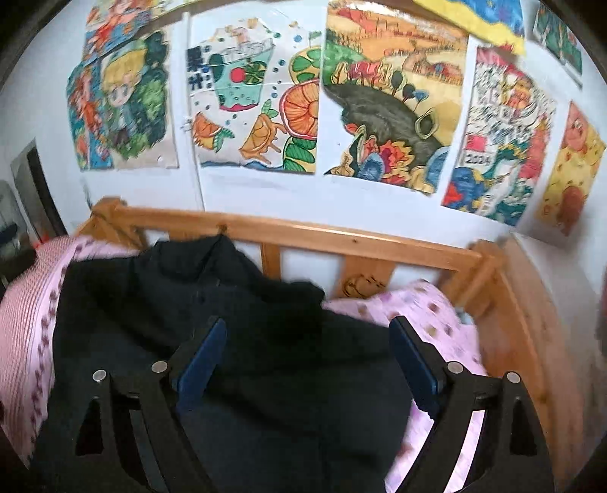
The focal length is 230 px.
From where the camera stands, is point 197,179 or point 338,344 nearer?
point 338,344

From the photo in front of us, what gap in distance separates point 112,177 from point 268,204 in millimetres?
514

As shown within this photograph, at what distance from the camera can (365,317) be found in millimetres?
342

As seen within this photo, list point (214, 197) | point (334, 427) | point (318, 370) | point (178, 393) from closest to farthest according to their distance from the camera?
1. point (178, 393)
2. point (334, 427)
3. point (318, 370)
4. point (214, 197)

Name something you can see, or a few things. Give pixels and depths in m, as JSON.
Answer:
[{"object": "black garment", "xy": [243, 341], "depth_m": 0.257}]

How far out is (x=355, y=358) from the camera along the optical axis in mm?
253

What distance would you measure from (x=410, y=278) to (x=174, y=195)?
25.01 inches

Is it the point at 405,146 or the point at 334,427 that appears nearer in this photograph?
the point at 334,427

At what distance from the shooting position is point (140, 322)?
0.241 meters

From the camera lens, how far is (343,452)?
0.174 metres

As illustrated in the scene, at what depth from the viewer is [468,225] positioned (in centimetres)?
45.7

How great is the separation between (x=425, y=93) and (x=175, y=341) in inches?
21.28

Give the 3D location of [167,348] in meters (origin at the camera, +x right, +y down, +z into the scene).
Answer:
(-0.168, 0.114, 0.234)

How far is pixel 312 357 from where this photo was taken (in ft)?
0.853

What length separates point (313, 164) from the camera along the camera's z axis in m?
0.436

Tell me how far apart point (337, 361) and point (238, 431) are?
13.7 centimetres

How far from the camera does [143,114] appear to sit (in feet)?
1.231

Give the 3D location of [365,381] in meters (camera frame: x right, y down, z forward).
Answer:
(0.067, 0.141, 0.229)
